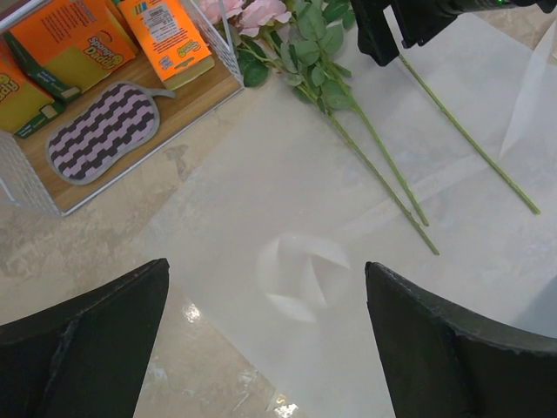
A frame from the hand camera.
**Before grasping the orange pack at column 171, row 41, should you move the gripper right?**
no

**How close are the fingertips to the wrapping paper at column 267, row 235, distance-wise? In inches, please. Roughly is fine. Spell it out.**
eleven inches

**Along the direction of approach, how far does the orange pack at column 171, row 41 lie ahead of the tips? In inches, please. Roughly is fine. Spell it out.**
fourteen inches

